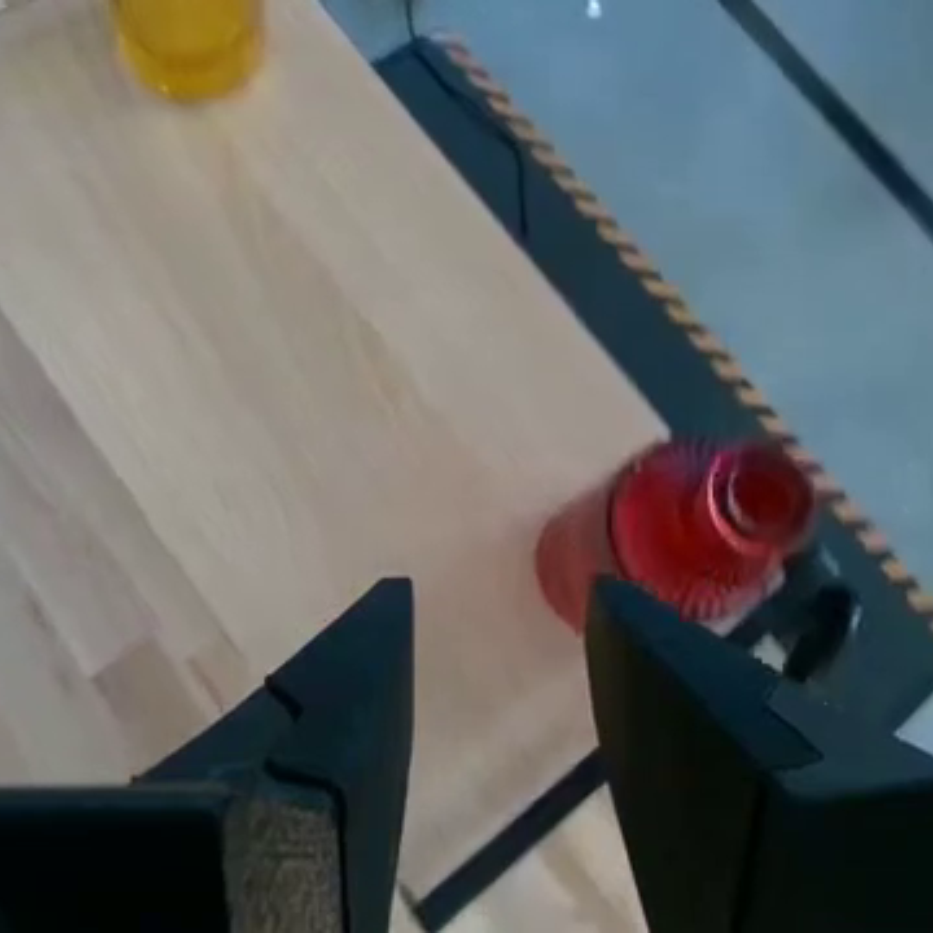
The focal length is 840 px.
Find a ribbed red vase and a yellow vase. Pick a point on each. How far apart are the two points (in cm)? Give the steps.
Ribbed red vase: pixel (695, 522), depth: about 23.1 cm
Yellow vase: pixel (193, 40), depth: about 33.7 cm
Difference across the image: about 25.3 cm
Depth difference = 33.7 - 23.1 = 10.6 cm
Distance = sqrt(difference across the image^2 + depth difference^2) = sqrt(25.3^2 + 10.6^2) = 27.4 cm
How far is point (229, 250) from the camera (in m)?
0.35
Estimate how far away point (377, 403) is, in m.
0.34
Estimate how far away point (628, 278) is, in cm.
150.5
